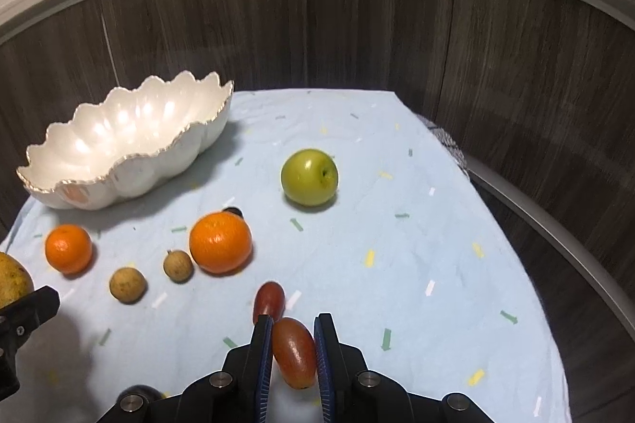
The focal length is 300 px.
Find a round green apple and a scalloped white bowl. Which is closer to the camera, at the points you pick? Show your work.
Round green apple: pixel (308, 173), depth: about 22.7 cm
Scalloped white bowl: pixel (119, 147), depth: about 35.1 cm
Depths: 22.7 < 35.1
Closer: round green apple
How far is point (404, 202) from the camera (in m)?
0.25
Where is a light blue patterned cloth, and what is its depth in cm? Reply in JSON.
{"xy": [409, 253], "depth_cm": 21.1}
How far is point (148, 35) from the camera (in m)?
0.41
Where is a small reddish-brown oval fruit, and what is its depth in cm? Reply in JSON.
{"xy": [292, 342], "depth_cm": 10.5}
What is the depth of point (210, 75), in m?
0.35
